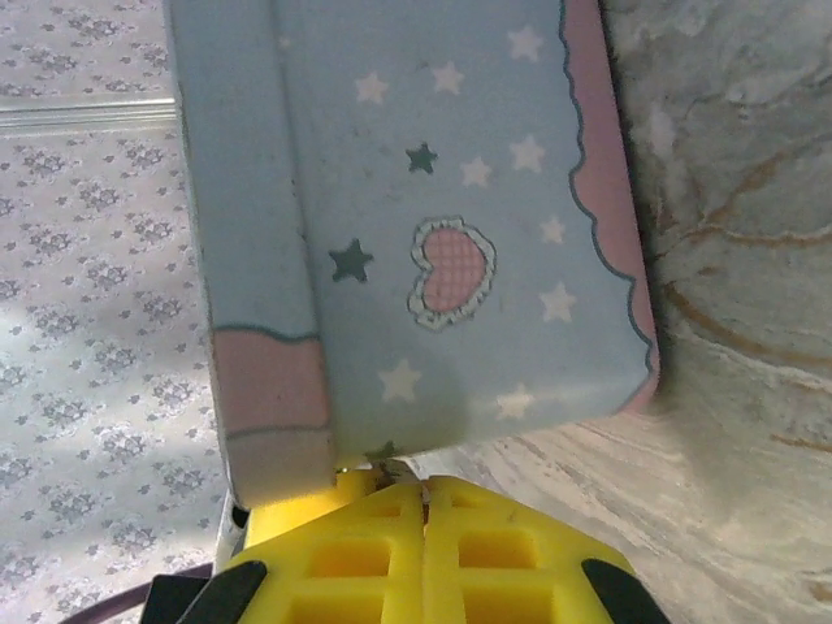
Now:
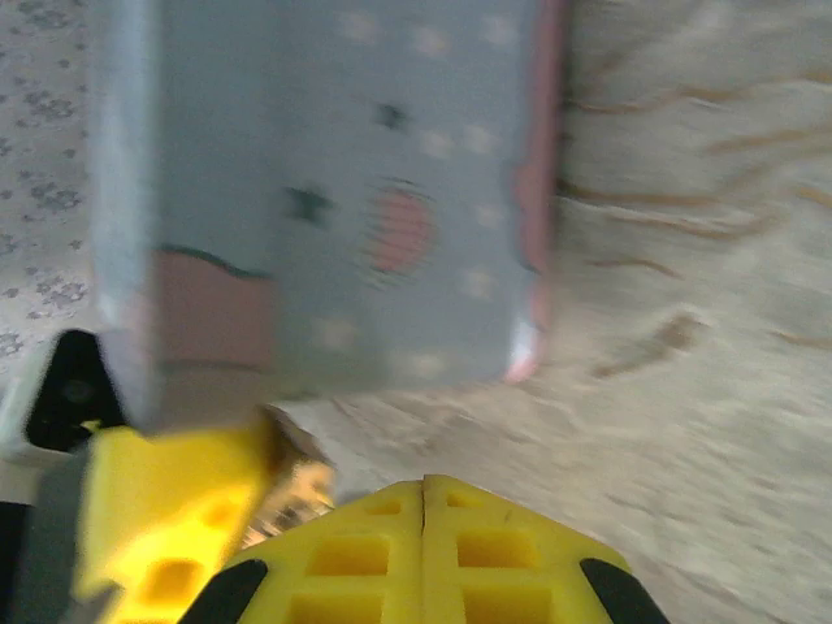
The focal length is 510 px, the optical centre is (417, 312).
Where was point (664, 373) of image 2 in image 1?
out of view
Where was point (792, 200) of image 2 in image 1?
out of view
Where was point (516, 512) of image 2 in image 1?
on the gripper
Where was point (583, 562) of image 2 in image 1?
on the gripper
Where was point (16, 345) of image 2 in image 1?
hidden
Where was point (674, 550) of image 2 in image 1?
out of view
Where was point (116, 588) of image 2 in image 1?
out of view
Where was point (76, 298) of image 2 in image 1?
hidden
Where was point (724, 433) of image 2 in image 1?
out of view
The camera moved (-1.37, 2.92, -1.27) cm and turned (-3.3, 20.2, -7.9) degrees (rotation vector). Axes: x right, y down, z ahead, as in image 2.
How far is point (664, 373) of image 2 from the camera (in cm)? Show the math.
In image 1: out of view, so can't triangulate
Depth by eye: about 9.1 cm
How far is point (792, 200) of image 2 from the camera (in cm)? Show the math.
In image 1: out of view, so can't triangulate
Depth by eye: about 7.3 cm
